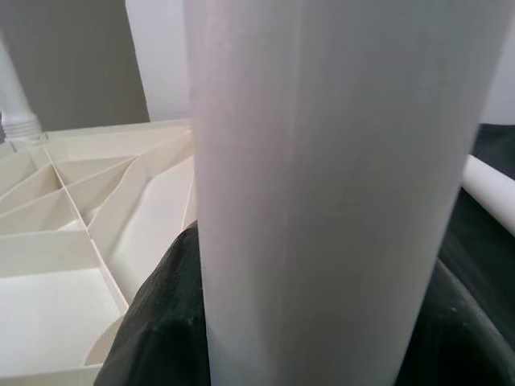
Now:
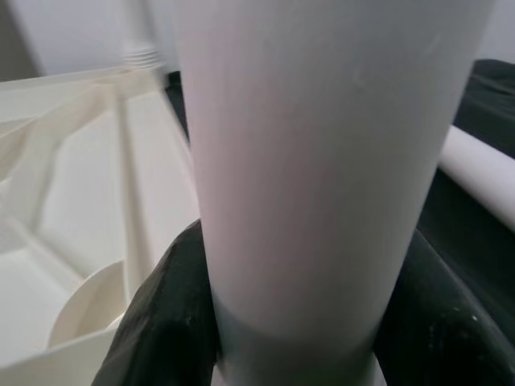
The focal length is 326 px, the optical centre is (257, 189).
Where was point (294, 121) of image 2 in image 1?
[271, 199]
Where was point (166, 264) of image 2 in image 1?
on the gripper
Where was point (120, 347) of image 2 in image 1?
on the gripper
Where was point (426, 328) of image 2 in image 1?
on the gripper
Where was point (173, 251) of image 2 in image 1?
on the gripper
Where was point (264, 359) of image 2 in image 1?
out of view
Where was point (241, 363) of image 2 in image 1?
out of view
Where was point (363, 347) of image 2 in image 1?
out of view
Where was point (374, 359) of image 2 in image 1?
out of view
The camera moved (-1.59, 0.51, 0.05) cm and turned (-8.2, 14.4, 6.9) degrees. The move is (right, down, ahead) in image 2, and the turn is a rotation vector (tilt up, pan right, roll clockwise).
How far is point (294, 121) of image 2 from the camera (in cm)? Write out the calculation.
Match in image 1: (271, 199)
Lens distortion: small
With the camera's turn undone = (271, 199) rotated by (8.2, -14.4, -6.9) degrees = (186, 155)
Shift in x = 186 − 294 = -108 px
Pixels from centre = 186 − 257 = -71 px
Depth = (focal length × move right − pixels from centre × move ahead) / shift = (326 × (-1.59) − (-71) × 0.05) / (-108) = (-518.34 − (-3.55)) / (-108) = -514.79 / (-108) = 4.8 cm
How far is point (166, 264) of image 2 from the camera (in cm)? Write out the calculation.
Match in image 1: it moves with the camera, so can't triangulate
Estimated depth ≈ 6.7 cm
